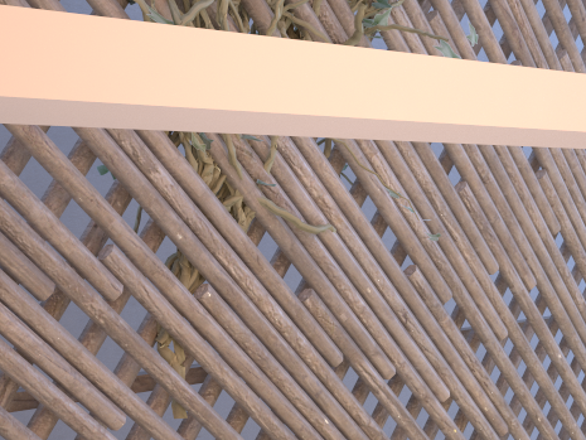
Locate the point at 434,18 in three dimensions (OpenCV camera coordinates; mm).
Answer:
(280, -362, 2349)

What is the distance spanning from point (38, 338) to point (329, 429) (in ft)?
2.03

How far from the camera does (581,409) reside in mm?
2727

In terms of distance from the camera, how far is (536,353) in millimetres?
2688

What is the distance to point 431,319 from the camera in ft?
7.49

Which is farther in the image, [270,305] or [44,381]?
[270,305]

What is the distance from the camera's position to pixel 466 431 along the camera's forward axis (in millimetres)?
4282

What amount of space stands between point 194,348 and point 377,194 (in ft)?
1.78

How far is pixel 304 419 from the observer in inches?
79.1

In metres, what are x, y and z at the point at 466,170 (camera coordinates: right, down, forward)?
(0.36, -0.10, 2.40)

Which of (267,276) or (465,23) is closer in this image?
(267,276)

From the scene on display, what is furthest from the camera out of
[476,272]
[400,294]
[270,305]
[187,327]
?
[476,272]

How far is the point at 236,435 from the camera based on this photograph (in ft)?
6.19

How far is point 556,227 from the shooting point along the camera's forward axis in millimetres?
2636

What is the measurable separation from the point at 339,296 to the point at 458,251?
1.24 feet

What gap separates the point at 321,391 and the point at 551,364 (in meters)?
0.93

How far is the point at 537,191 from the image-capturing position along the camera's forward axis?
258cm

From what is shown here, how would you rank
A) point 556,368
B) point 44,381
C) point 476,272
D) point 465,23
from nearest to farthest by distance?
point 44,381
point 476,272
point 556,368
point 465,23

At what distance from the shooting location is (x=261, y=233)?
2.06m

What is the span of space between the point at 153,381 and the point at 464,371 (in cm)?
76

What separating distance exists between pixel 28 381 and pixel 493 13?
1421 millimetres

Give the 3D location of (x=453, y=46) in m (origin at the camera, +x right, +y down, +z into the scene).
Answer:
(0.32, -0.32, 2.38)
